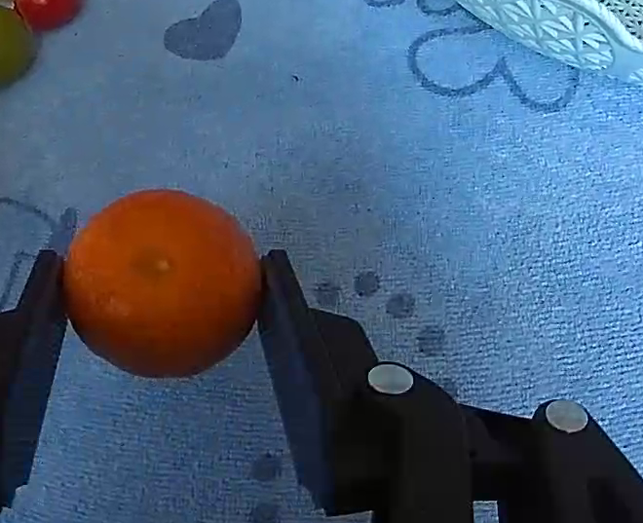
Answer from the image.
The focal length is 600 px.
[request] Find the distance between the point at 442,125 and the camera. Give it in inches. Roughly is fine. Answer in a sentence.
[reply] From the viewpoint of this photo, the point at 442,125 is 7 inches away.
[request] Is the separation between the point at 416,167 and the camera under 10 inches? Answer yes or no.
[reply] yes
[request] From the camera's point of view, which is nearer: the point at 182,70 or the mandarin? Answer in a sentence. It may not be in the frame, in which case answer "skip".
[reply] For the point at 182,70 versus the mandarin, closer to the camera is the mandarin.
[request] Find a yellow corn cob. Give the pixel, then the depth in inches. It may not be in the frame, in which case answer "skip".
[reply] skip
